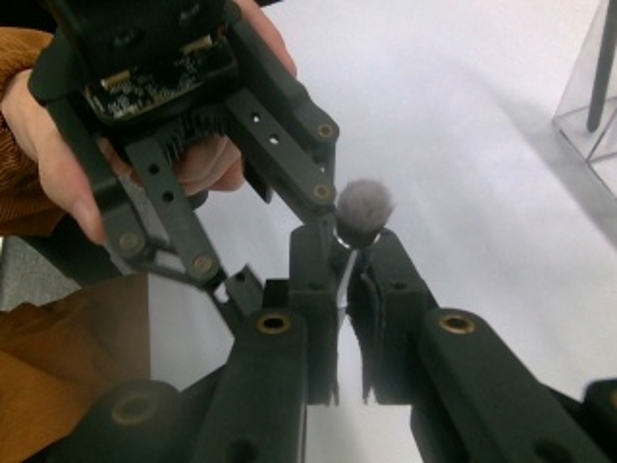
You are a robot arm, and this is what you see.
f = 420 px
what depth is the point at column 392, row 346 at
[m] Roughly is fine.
0.08 metres.
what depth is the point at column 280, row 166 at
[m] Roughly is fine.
0.14 metres.
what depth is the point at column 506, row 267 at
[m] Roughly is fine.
0.25 metres.
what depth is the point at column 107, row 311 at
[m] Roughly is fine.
0.43 metres.
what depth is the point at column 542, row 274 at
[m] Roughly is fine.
0.24 metres.
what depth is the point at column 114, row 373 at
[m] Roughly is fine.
0.36 metres.
